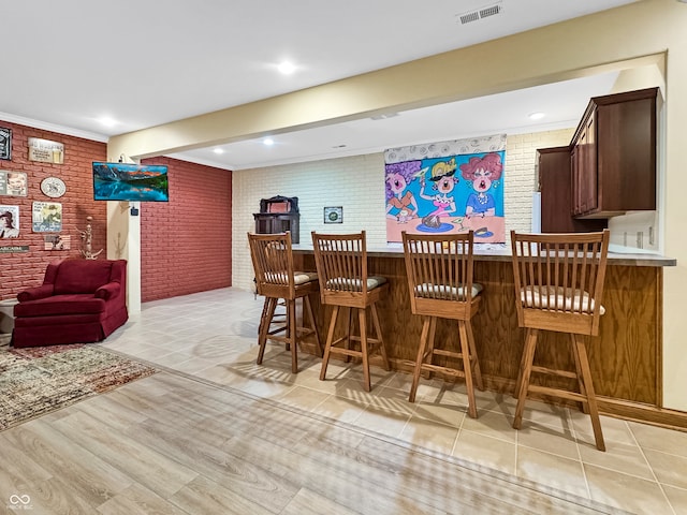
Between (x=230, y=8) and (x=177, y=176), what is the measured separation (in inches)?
192

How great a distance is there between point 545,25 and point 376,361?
2938 millimetres

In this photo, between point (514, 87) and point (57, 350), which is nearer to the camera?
point (514, 87)

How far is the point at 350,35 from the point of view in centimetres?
257

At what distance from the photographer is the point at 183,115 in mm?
4258

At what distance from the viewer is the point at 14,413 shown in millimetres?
2215

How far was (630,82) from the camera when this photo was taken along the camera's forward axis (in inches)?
112

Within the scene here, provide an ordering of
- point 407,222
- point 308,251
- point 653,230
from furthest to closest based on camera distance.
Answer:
point 407,222
point 308,251
point 653,230

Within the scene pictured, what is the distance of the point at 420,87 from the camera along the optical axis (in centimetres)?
286

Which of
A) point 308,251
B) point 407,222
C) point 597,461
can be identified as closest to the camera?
point 597,461

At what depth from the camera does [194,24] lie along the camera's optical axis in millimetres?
2436

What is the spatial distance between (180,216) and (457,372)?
6.12 m

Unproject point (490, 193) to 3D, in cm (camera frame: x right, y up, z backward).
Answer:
(225, 98, -508)

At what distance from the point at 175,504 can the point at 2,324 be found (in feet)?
14.2

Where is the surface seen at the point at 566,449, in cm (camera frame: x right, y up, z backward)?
(126, -109, -187)

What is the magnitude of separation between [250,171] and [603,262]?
6.99m

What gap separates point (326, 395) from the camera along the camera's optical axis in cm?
251

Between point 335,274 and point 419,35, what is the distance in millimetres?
1961

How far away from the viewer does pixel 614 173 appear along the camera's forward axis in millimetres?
2305

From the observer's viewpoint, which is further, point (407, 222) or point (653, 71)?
point (407, 222)

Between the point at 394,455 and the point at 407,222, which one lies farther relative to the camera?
the point at 407,222

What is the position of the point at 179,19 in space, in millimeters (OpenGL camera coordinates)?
(-1183, 1719, -2387)

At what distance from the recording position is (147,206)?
5.92 metres
